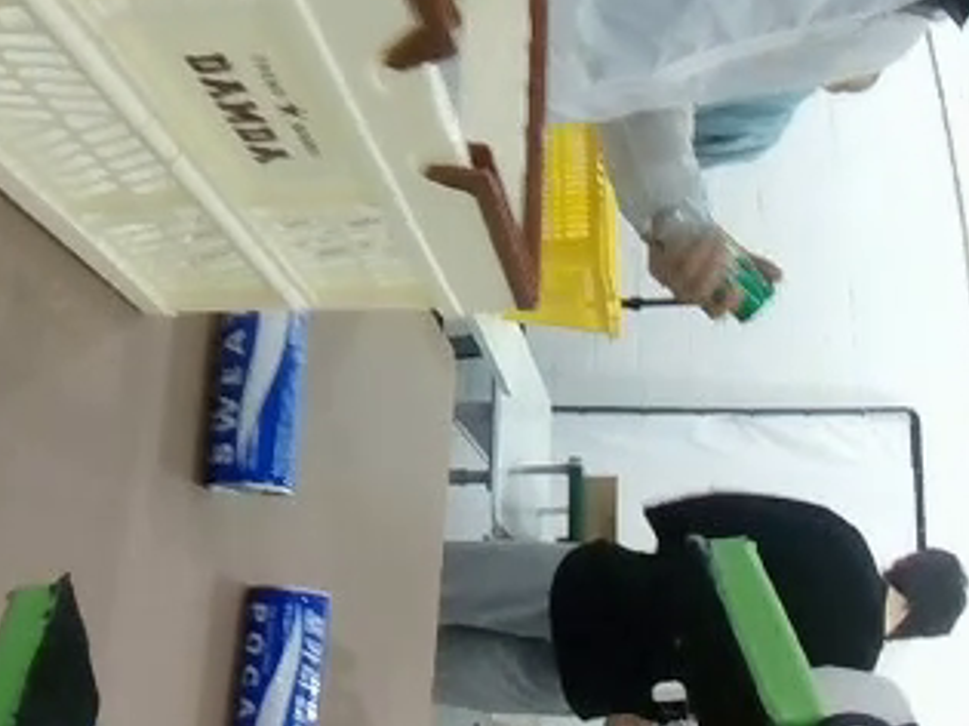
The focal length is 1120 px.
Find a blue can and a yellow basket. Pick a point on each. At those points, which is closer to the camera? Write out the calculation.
Blue can: at (281, 638), depth ~ 68.6 cm
Yellow basket: at (582, 216), depth ~ 149.0 cm
Depths: 68.6 < 149.0
Closer: blue can
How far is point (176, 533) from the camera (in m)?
0.619
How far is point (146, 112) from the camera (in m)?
0.383
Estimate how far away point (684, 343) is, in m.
4.628
